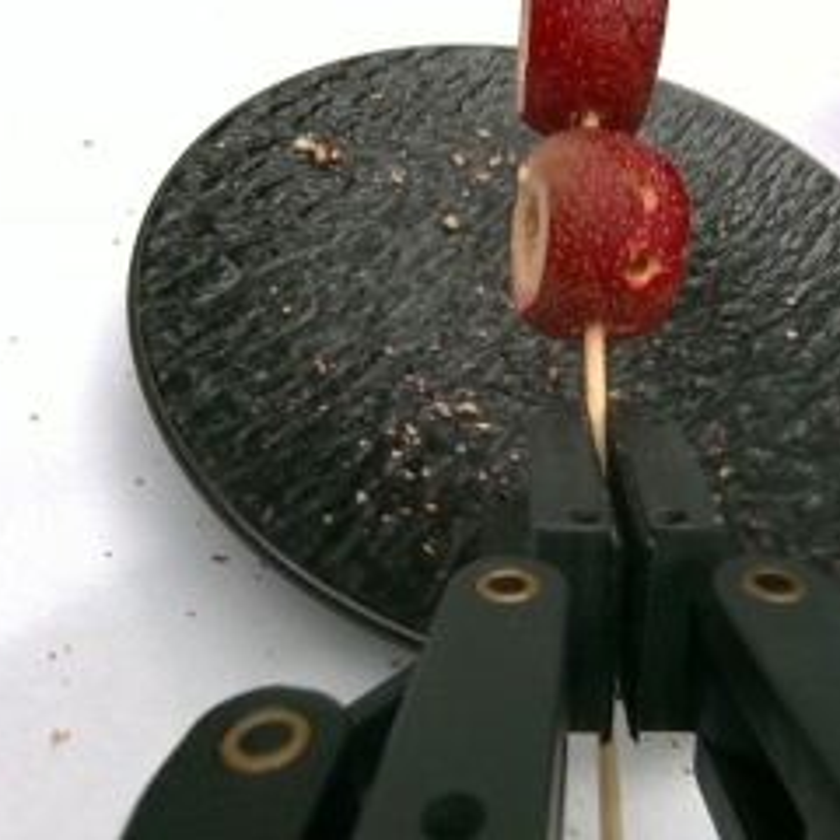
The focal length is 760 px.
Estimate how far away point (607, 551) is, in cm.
7.4
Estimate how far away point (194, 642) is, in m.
0.143
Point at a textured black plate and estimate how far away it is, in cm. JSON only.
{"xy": [344, 365], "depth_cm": 17.3}
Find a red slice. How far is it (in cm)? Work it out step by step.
Location: (603, 211)
Edges: (602, 131), (602, 323)
Span in pixels = 323 - 131 = 192 px
Physical span ≈ 2.3 cm
Depth = focal length × physical span / span in pixels = 760 × 2.3 / 192 = 9.1 cm
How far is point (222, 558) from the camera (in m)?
0.154
